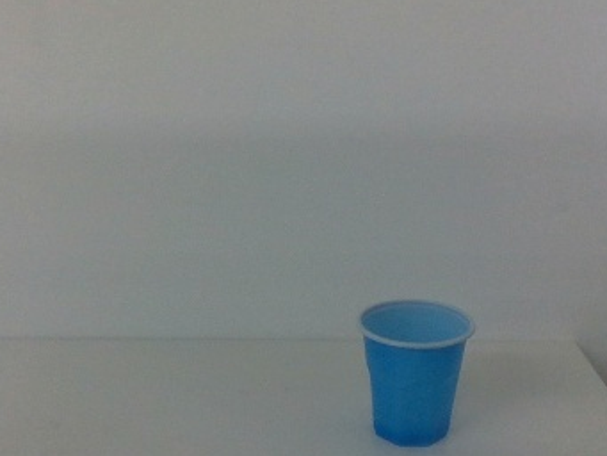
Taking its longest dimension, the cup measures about 92 millimetres.
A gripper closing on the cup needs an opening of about 53 millimetres.
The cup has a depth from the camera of 473 millimetres.
